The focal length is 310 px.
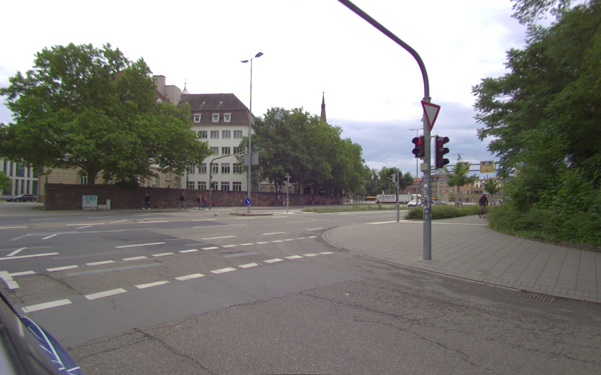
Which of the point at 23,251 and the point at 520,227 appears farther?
the point at 520,227

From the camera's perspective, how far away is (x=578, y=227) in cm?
958

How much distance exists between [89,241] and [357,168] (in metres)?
71.2

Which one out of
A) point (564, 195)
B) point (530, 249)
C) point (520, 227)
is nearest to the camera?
point (530, 249)

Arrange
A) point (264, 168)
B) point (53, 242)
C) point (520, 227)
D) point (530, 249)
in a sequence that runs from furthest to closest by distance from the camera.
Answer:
point (264, 168) > point (520, 227) > point (53, 242) > point (530, 249)

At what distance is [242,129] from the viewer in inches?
2347

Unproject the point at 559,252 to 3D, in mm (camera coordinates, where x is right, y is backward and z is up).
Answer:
(6631, -7862, -1617)

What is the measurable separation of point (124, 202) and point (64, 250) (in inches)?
1094

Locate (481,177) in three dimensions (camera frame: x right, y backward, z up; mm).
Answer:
(28315, -47567, 1387)

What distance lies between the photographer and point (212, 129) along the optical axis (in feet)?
198

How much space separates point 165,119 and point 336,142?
32648 millimetres

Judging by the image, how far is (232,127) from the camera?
2356 inches

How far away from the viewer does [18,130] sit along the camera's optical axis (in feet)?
94.2

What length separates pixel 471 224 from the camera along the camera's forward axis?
14.2 metres

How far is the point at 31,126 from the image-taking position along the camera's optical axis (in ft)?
83.6

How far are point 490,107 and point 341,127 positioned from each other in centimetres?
4886

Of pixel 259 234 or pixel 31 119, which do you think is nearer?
pixel 259 234

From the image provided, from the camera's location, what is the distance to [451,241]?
9.77 m

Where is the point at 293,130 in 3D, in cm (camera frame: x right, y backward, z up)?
(-47, -5381, 945)

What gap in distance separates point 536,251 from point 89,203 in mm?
33555

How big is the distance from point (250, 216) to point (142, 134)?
15122mm

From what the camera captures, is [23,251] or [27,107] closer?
[23,251]

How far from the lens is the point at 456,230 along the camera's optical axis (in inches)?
490
